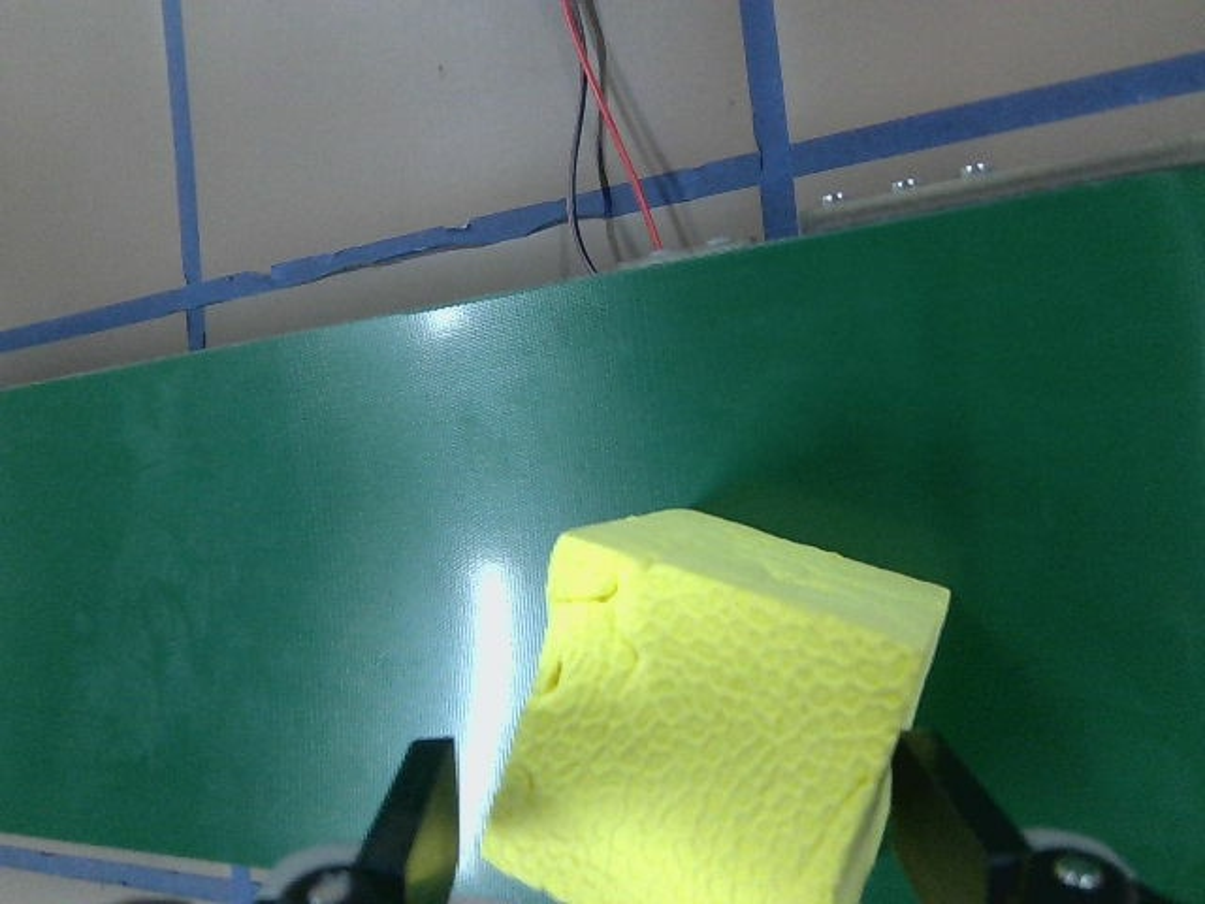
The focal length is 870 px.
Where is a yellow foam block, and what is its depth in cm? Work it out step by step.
Position in the image: (729, 678)
Edges: (537, 680), (885, 780)
Span in the image = sqrt((885 - 537)^2 + (780 - 680)^2) = 362 px
Real span: about 5.8 cm
Distance = focal length * real span / span in the image = 870 * 5.8 / 362 = 13.9 cm
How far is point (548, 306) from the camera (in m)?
0.214
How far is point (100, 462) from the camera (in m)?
0.277
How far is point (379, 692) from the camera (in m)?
0.235
